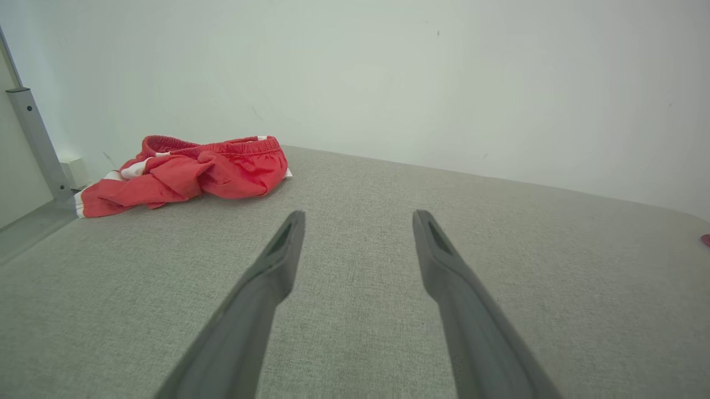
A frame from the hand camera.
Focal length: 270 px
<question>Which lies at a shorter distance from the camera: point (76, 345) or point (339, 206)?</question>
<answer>Closer: point (76, 345)</answer>
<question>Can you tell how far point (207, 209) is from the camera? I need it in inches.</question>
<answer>It's about 12.2 inches away.</answer>
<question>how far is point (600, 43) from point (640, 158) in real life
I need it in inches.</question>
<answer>~12.3 inches</answer>
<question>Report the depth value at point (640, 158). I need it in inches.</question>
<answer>About 24.8 inches from the camera.</answer>
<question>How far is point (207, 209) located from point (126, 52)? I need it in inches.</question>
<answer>About 24.8 inches.</answer>
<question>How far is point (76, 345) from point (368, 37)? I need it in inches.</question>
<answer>That's roughly 25.9 inches.</answer>
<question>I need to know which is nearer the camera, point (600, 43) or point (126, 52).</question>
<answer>Point (600, 43) is nearer.</answer>
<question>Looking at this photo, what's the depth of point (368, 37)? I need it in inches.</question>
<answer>Roughly 22.6 inches.</answer>
